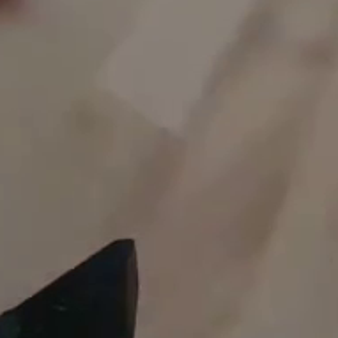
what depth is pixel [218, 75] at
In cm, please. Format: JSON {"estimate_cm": 25.4}
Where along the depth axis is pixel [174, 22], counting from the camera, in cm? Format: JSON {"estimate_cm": 25.7}
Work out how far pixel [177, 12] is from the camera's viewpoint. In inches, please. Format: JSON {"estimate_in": 10.2}
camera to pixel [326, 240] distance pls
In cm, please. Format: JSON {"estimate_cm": 23.9}
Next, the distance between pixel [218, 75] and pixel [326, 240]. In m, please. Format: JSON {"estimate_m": 0.086}
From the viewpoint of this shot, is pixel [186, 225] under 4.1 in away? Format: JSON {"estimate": false}
